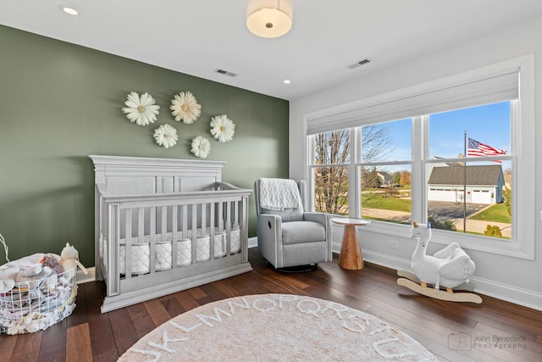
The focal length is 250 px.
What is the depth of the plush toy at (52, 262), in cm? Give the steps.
Edge pixels: (42, 258), (63, 270)
Physical size ≈ 19.4 cm
Size in the image = sqrt((63 - 42)^2 + (270 - 258)^2) = 24 px
Depth = focal length * physical size / size in the image = 250 * 19.4 / 24 = 202.1 cm
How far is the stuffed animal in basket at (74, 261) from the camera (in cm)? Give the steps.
Edge pixels: (68, 242), (84, 274)
Physical size ≈ 30.0 cm
Size in the image = sqrt((84 - 68)^2 + (274 - 242)^2) = 36 px
Depth = focal length * physical size / size in the image = 250 * 30.0 / 36 = 208.3 cm
